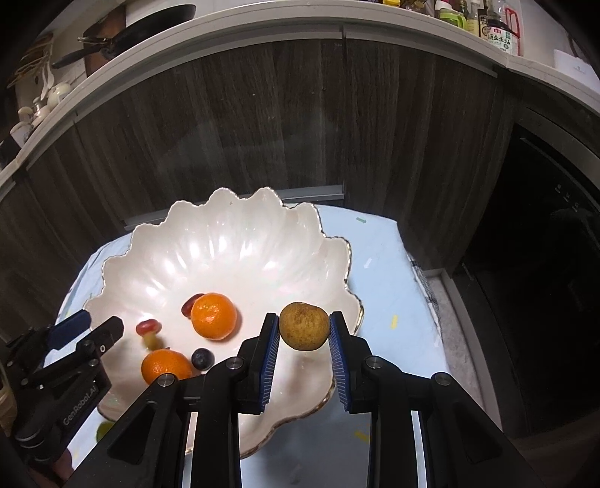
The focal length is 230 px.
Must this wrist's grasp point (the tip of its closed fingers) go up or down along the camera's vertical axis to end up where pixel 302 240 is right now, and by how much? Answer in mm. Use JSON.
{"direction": "up", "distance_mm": 55}

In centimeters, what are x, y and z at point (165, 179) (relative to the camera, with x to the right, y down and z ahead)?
(-30.5, -17.4, 42.5)

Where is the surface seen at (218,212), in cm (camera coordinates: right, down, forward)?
(-10.9, -5.8, 27.6)

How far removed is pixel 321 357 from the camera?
163 mm

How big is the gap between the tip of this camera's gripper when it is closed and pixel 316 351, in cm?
6.1

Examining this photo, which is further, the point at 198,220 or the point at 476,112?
the point at 476,112

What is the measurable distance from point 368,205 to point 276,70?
0.361 metres

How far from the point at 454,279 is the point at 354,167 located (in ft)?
1.771

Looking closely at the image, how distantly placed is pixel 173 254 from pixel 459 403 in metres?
0.312

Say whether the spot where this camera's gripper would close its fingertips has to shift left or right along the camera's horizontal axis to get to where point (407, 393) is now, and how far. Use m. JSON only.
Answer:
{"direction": "right", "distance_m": 0.031}

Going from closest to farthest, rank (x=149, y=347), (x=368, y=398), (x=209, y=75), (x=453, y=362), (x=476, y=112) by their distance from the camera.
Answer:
(x=368, y=398) < (x=149, y=347) < (x=209, y=75) < (x=476, y=112) < (x=453, y=362)

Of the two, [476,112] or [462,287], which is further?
[462,287]

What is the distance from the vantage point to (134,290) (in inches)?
8.98

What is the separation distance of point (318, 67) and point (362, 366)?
0.421m

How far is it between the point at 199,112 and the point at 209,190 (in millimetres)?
178

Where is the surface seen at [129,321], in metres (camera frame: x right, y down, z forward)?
(-0.203, 0.074, 0.207)

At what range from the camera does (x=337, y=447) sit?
0.460 feet

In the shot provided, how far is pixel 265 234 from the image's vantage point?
26.6 centimetres

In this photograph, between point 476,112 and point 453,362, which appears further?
point 453,362

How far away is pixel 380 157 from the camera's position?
0.429 m

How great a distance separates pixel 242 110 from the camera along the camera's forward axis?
34.4 cm

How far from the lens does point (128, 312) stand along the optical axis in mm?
210

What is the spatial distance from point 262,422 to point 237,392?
10.1cm

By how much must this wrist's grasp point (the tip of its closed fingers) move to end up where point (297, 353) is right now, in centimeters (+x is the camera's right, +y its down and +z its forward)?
(-0.7, 4.7, 6.3)

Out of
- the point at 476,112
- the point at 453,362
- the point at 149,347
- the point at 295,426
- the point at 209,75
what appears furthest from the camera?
the point at 453,362

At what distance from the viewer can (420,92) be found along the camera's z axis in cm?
31.5

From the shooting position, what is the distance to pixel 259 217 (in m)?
0.267
